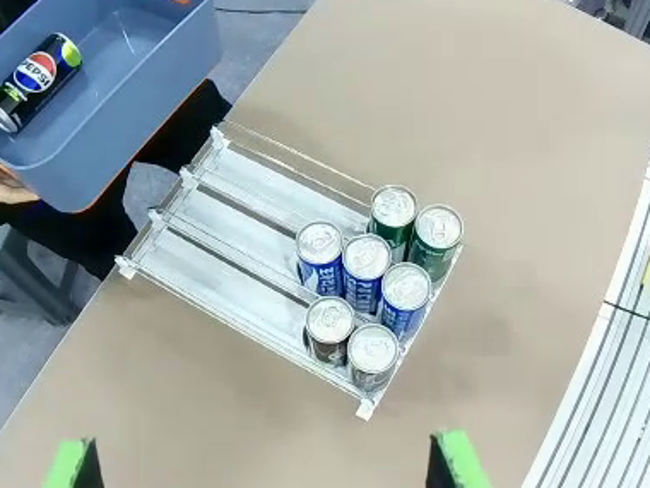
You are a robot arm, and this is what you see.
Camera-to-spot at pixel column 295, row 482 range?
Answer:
684 mm
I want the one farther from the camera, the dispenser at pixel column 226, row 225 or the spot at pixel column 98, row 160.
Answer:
the dispenser at pixel column 226, row 225
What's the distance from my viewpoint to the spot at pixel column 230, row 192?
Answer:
832 mm
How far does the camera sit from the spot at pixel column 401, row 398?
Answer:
721 mm
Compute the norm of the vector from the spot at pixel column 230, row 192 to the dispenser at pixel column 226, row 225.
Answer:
49 mm
